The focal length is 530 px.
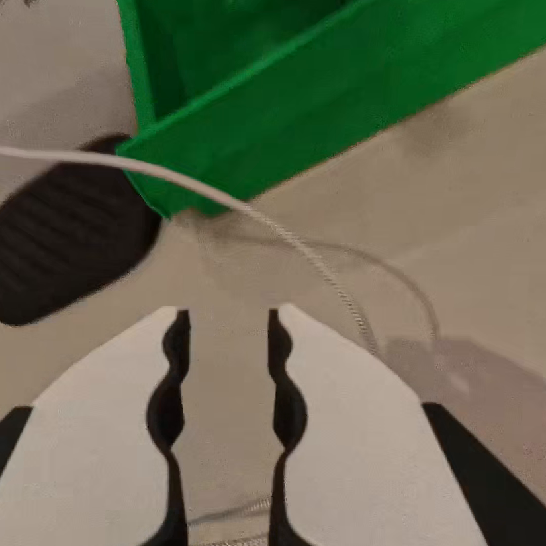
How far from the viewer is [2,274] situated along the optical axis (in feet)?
1.410

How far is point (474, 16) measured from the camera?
282 millimetres

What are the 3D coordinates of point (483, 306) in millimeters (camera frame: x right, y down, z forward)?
(105, 21, 280)

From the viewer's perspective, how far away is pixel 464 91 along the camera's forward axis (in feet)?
1.091

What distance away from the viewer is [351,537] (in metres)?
0.068

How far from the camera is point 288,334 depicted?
0.116 metres

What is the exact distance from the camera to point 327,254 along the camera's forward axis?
1.083 ft

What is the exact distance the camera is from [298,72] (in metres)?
0.274

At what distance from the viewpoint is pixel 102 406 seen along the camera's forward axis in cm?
9.0

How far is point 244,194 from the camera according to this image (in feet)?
1.181
